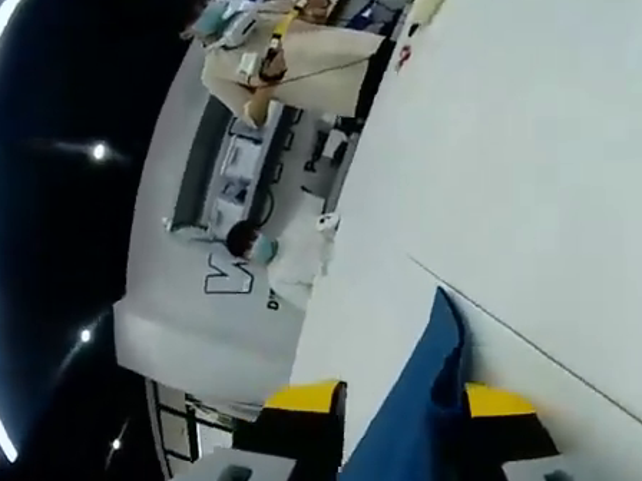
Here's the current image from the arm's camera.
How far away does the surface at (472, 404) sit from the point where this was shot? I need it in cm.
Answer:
7.5 centimetres
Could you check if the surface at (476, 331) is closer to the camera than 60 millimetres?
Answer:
No
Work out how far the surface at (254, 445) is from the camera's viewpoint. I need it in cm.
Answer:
6.8 centimetres
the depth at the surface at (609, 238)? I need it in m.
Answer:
0.052 metres
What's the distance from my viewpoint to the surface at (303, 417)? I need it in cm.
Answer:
8.2 centimetres
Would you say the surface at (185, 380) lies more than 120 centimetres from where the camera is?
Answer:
Yes
